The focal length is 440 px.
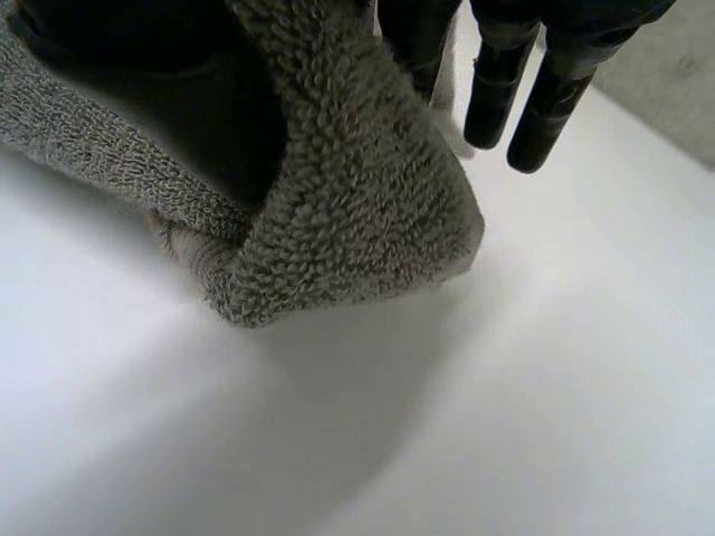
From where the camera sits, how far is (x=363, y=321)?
31.8cm

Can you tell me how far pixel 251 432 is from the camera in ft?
0.87

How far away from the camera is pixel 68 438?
0.796 ft

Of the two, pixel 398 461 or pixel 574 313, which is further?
pixel 574 313

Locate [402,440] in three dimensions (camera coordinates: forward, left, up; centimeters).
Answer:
(27.9, -3.1, -11.2)

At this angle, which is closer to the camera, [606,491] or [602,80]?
[606,491]

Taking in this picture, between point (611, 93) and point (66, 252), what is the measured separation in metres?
0.66

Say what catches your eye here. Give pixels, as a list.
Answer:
- towel [336, 190]

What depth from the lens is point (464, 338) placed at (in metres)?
0.33

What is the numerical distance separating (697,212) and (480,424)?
1.274 feet

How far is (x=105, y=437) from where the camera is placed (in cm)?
24.7

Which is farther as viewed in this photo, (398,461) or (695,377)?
(695,377)

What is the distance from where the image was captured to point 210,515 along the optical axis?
0.24 m

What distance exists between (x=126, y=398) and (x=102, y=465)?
0.04 metres

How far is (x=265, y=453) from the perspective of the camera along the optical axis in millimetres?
259

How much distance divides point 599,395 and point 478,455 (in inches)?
4.57

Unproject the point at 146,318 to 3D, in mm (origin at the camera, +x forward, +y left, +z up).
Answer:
(285, 134, -35)

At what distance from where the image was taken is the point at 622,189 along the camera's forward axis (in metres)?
0.47
